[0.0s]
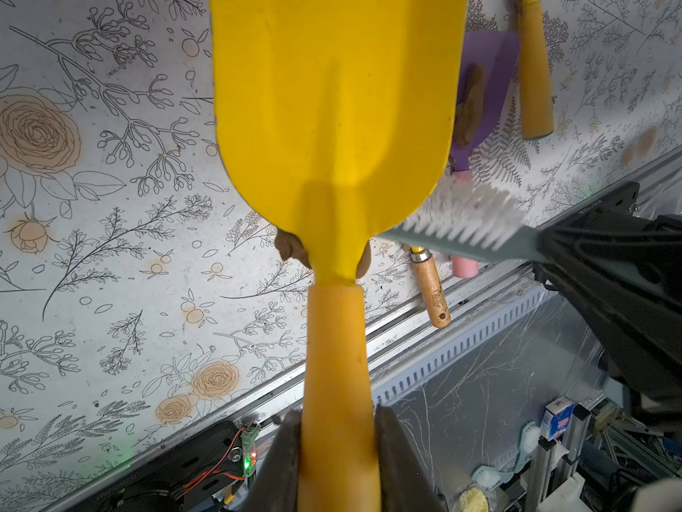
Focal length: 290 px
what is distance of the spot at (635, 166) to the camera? around 42.6 centimeters
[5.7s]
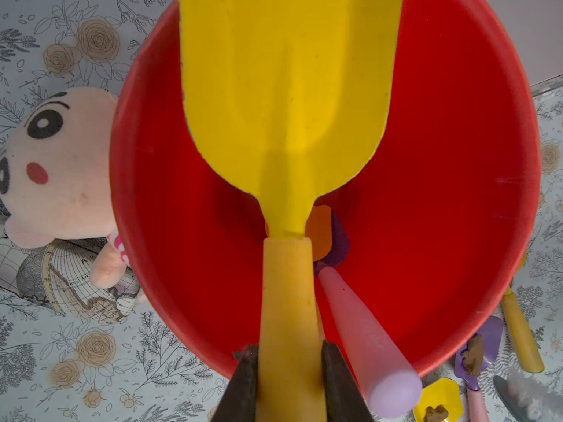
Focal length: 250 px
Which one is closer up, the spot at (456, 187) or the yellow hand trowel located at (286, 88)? the yellow hand trowel located at (286, 88)
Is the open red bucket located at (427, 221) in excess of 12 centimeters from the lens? yes
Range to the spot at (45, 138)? around 16.9 centimeters
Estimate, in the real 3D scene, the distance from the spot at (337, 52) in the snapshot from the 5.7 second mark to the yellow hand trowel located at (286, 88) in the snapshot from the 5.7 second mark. around 2.2 centimeters
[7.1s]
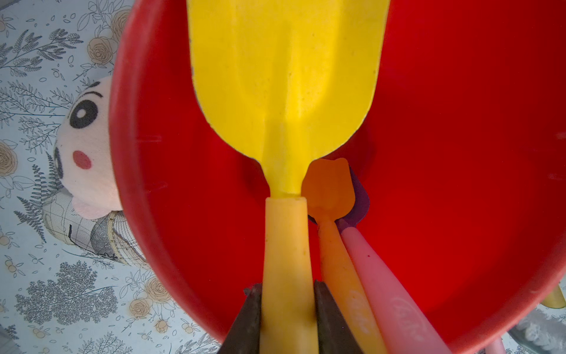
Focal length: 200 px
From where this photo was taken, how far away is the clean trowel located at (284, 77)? around 9.2 centimeters
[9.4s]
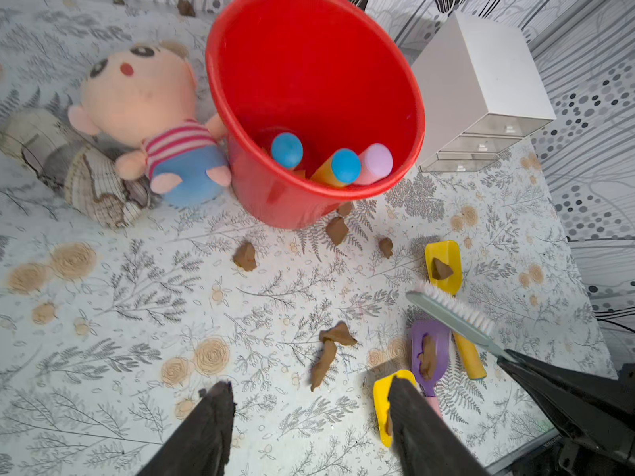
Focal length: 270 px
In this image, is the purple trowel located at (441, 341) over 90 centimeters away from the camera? no
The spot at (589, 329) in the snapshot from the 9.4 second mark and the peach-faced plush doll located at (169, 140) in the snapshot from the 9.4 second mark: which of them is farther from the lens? the spot at (589, 329) in the snapshot from the 9.4 second mark
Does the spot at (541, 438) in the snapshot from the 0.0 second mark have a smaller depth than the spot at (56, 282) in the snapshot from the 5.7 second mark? no
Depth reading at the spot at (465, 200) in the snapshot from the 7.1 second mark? around 13.2 centimeters
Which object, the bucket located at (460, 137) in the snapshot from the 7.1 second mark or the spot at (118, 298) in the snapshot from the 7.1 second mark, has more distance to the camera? the spot at (118, 298) in the snapshot from the 7.1 second mark
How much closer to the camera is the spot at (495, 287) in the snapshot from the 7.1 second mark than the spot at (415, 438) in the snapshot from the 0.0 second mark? 32.4 centimeters
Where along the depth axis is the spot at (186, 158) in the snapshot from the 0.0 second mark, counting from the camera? around 19.0 centimeters
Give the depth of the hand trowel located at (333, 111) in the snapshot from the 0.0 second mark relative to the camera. around 8.7 centimeters
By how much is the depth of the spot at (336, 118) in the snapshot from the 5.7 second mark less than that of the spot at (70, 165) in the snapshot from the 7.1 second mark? 5.3 centimeters
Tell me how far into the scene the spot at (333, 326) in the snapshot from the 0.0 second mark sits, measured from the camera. around 7.8 centimeters
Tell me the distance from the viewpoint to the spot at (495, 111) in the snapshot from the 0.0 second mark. around 26.8 centimeters
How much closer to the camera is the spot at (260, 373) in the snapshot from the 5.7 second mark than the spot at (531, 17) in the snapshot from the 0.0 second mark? 17.6 centimeters
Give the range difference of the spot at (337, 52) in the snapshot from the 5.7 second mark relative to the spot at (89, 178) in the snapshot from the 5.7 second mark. around -8.3 centimeters
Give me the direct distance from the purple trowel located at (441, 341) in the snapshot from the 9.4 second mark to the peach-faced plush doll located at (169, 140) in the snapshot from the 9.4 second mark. around 44.9 centimeters
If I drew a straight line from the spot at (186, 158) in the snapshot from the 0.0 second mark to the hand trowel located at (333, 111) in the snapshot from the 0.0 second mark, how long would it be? around 14.6 centimeters
